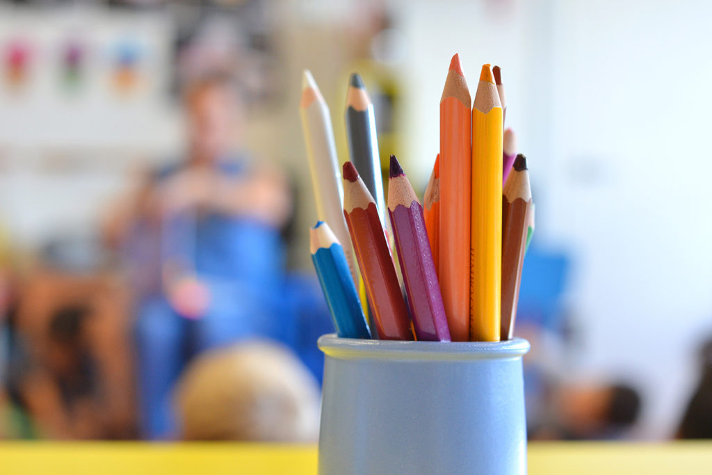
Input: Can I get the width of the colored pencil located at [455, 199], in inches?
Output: 0.4 in
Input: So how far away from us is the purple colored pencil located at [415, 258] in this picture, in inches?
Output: 13.6 in
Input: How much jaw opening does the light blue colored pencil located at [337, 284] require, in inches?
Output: 0.4 in
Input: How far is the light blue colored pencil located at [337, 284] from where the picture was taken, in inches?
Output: 14.0 in
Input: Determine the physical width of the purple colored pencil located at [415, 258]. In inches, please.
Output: 0.4 in
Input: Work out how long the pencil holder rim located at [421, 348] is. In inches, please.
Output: 2.7 in
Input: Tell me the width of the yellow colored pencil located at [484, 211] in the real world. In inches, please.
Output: 0.4 in
